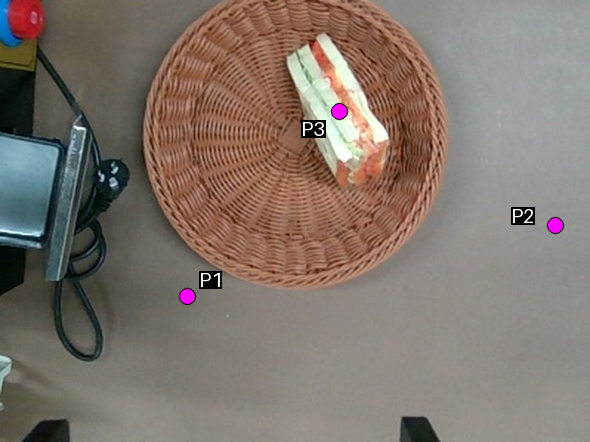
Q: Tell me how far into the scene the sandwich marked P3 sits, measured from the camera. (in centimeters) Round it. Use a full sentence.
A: Along the camera's viewing axis, the sandwich marked P3 is 49 cm out.
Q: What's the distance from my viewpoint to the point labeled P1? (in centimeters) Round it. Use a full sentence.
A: The point labeled P1 lies at roughly 63 cm from the camera.
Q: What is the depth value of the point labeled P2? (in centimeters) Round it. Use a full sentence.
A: The estimated depth of the point labeled P2 from the camera is 60 cm.
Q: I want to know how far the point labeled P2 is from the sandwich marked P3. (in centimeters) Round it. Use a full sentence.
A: Taking depth into account, the point labeled P2 and the sandwich marked P3 are 28 cm apart.
